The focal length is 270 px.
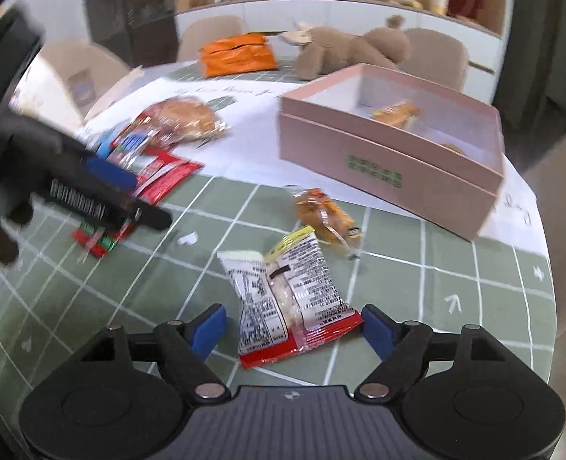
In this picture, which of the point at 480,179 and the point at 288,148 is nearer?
the point at 480,179

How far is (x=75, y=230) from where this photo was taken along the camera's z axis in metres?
0.219

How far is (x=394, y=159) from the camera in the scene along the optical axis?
197 mm

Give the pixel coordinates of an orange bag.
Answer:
(237,55)

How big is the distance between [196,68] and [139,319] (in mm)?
639

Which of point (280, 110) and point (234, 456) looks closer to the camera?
point (234, 456)

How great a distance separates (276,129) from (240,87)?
0.639ft

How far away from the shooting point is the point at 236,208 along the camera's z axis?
0.749 ft

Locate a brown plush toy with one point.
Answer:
(353, 47)

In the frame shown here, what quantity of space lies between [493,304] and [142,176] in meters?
0.335

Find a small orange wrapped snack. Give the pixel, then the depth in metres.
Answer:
[325, 215], 0.190 metres

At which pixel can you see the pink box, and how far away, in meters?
(386, 155), 0.200 meters

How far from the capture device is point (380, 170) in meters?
0.212

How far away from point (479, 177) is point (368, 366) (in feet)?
0.486

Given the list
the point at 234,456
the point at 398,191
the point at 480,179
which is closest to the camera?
the point at 234,456

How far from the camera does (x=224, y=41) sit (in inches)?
19.24

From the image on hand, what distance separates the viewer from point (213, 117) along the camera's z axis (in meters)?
0.302

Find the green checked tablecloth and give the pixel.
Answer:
(102, 282)

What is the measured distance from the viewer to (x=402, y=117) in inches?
11.35

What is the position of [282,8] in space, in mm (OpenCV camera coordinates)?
(-11, -1065, 1021)

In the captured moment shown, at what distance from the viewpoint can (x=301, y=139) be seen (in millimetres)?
243

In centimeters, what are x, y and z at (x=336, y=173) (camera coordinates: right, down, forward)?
(4.8, -5.1, 24.3)
